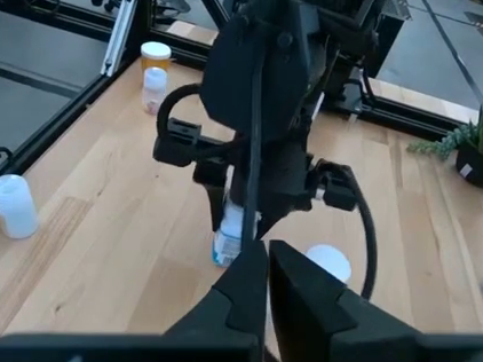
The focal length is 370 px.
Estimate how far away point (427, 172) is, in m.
0.607
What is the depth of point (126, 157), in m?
0.490
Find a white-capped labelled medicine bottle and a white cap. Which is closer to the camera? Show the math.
White-capped labelled medicine bottle: pixel (9, 191), depth ≈ 34.2 cm
White cap: pixel (155, 50), depth ≈ 57.2 cm
Depths: 34.2 < 57.2
Closer: white-capped labelled medicine bottle
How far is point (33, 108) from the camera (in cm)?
196.3
